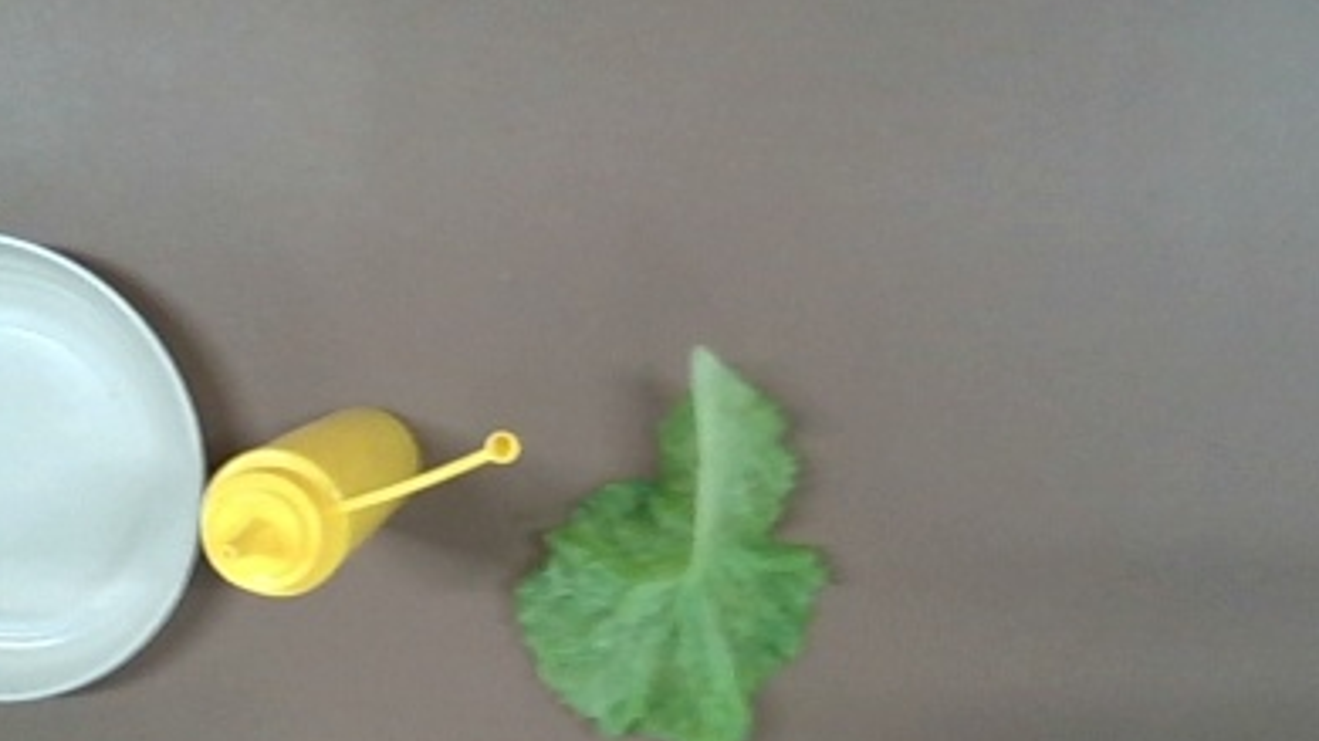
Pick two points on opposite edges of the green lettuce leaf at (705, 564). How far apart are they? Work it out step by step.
Real size ≈ 13.8 cm
Edge pixels: (585, 719), (791, 455)
Size in pixels = √((791 - 585)² + (719 - 455)²) = 335 px
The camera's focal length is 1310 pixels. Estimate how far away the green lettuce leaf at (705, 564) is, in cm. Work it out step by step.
Depth = focal length × real size / size in pixels = 1310 × 13.8 / 335 = 54.0 cm
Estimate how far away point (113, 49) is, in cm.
53.4
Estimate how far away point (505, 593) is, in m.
0.56
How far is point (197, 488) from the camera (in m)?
0.54
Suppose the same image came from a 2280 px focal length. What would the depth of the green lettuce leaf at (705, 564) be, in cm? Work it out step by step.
Depth = focal length × real size / size in pixels = 2280 × 13.8 / 335 = 93.9 cm
